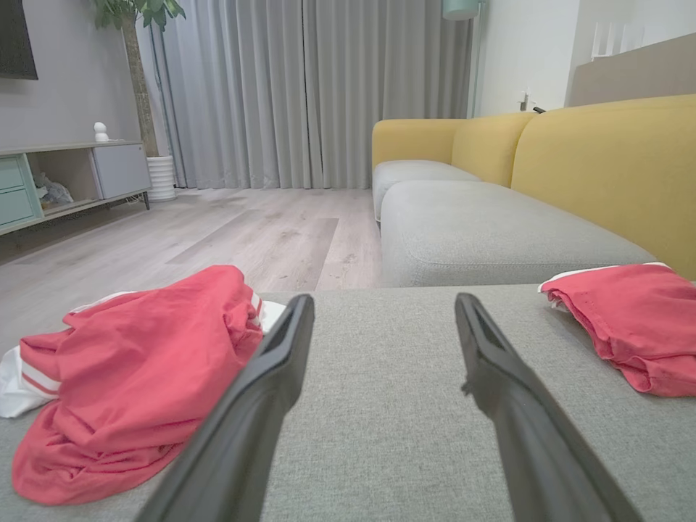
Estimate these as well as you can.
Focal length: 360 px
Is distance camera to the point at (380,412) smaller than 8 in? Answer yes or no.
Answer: no
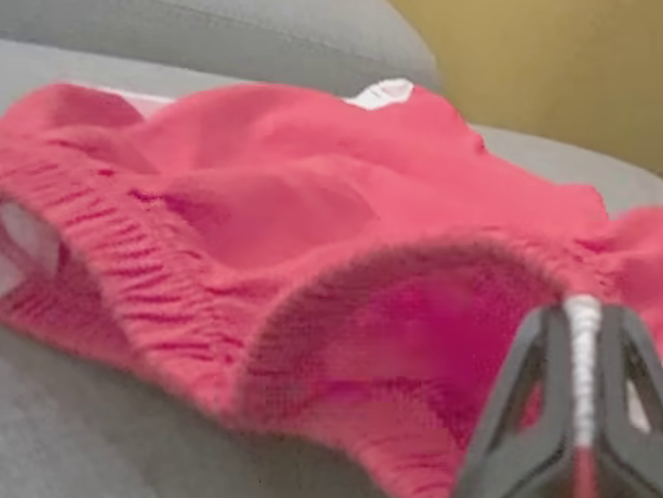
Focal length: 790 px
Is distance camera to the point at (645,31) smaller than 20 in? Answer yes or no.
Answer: no
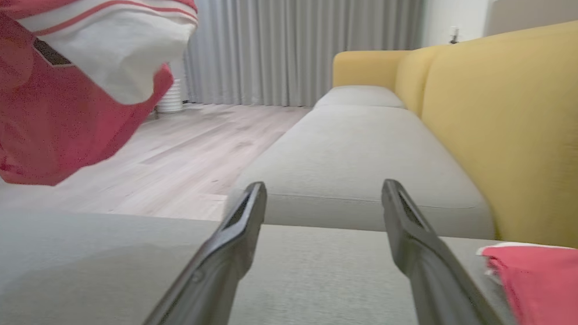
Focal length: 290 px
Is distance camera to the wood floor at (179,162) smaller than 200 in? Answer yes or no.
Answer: yes
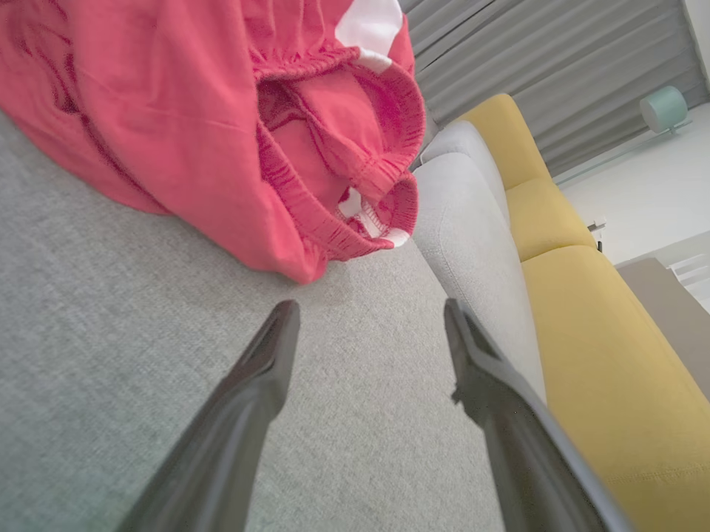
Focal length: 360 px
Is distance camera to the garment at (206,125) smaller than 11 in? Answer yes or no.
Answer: yes
